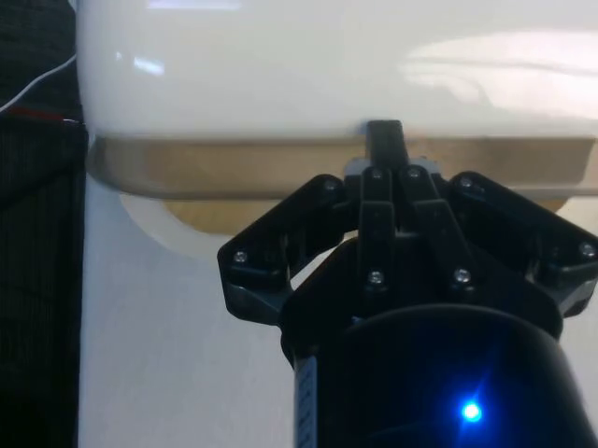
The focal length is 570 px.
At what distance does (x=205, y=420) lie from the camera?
2.082ft

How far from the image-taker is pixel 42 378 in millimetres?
1481

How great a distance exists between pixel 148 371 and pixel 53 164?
582 millimetres

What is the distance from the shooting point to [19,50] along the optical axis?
4.249 feet

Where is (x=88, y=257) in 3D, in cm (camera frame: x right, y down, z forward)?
(-21.4, 2.3, 57.5)

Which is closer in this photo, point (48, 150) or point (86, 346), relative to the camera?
point (86, 346)

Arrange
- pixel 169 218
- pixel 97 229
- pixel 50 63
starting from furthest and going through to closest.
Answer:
pixel 50 63 → pixel 97 229 → pixel 169 218

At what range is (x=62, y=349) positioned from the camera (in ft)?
4.763

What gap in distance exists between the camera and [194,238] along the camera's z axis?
1.332ft

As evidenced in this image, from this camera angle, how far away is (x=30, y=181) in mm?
943

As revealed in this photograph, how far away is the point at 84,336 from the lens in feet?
1.985

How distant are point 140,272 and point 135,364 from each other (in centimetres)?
10.9

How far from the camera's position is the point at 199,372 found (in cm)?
61.4

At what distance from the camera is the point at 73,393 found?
1494mm

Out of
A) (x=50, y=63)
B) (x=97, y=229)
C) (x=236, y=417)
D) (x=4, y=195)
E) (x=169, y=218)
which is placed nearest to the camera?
(x=169, y=218)

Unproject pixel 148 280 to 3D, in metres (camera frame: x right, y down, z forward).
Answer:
(-0.155, 0.047, 0.578)

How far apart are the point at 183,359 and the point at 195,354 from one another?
1.5cm

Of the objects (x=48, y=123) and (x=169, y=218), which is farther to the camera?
(x=48, y=123)

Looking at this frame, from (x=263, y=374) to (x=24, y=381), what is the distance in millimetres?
1126

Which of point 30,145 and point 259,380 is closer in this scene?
point 259,380

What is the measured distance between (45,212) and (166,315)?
2.896ft

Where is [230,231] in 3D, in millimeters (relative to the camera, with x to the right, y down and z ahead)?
(-51, -2, 407)

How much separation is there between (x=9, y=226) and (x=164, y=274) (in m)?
0.947
